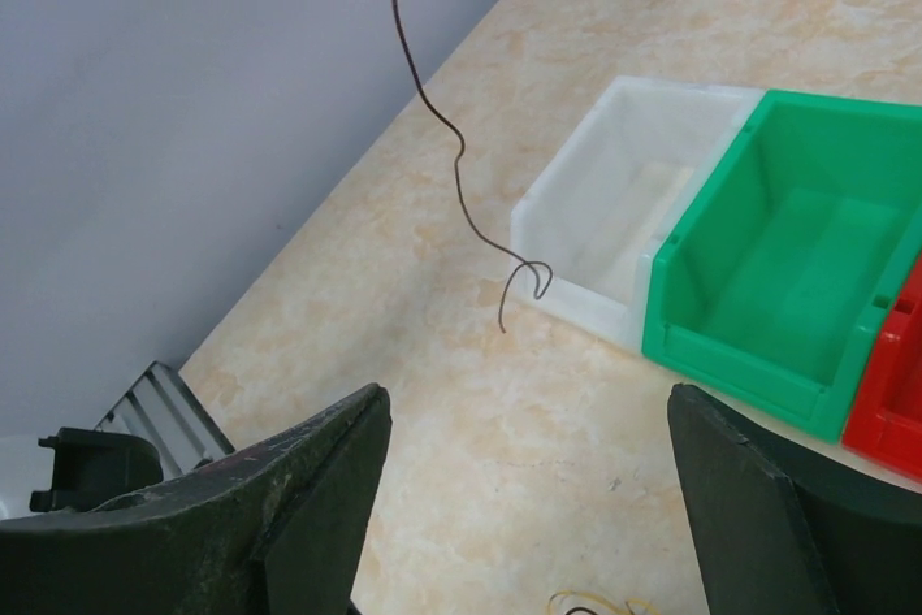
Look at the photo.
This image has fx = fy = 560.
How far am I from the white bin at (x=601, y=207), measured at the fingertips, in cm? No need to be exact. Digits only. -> 32
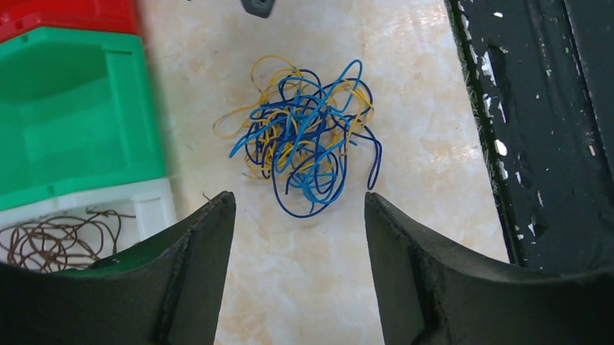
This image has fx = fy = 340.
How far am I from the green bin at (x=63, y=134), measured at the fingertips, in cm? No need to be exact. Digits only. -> 30
